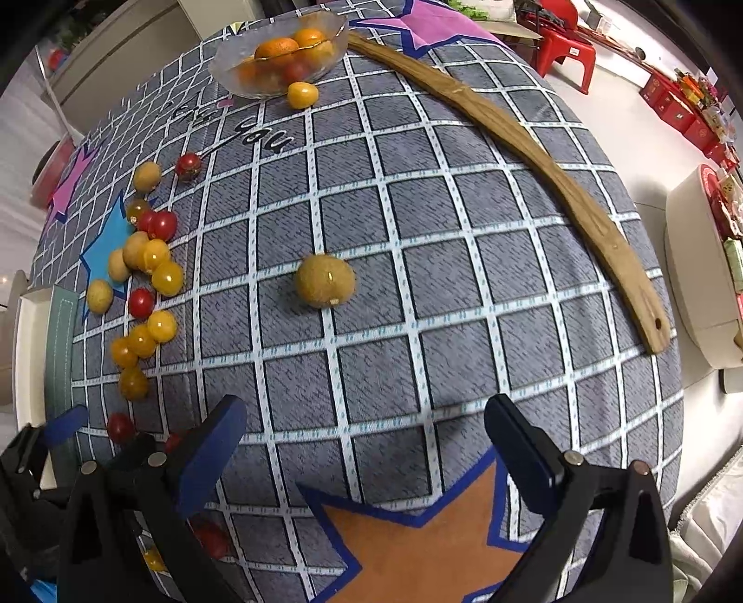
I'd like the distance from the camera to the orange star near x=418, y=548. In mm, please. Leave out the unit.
109

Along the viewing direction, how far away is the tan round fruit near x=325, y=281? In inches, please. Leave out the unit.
4.8

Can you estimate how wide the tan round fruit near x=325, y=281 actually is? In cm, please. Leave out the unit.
2.8

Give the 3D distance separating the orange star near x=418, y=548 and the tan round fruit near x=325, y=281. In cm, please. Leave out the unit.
14.2

